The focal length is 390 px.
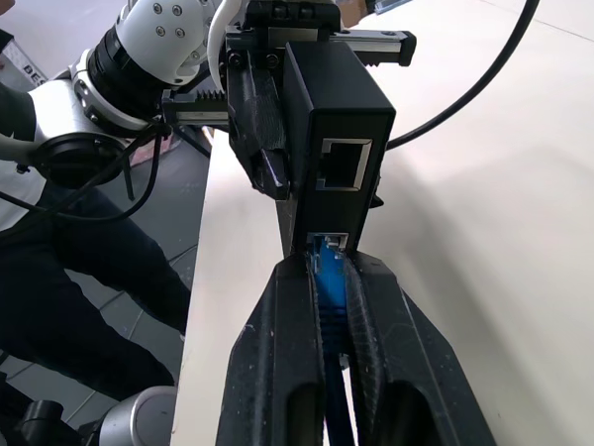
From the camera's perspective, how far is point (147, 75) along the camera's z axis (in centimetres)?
23.6

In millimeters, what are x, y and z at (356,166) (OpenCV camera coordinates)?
(13, -12, 85)

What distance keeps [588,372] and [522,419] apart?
35 millimetres

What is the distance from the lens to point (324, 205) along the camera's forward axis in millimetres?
90

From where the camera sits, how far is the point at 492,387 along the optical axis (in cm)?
17.2

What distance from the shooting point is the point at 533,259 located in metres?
0.211

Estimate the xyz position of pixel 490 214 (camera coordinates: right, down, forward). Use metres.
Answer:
(0.119, -0.005, 0.242)

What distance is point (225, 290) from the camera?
292 mm

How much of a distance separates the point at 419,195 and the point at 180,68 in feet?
0.581

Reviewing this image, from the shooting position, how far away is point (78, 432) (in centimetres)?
39.7

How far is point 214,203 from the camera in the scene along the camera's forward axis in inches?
14.91

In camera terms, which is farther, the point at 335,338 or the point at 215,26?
the point at 215,26

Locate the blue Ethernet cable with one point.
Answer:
(330, 298)

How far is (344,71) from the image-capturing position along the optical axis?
91 mm

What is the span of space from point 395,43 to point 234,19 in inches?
2.28

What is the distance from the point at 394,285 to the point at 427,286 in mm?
158

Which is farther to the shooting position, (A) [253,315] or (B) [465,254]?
(B) [465,254]

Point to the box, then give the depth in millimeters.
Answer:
[342, 120], 79 millimeters

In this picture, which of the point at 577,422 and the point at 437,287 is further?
the point at 437,287
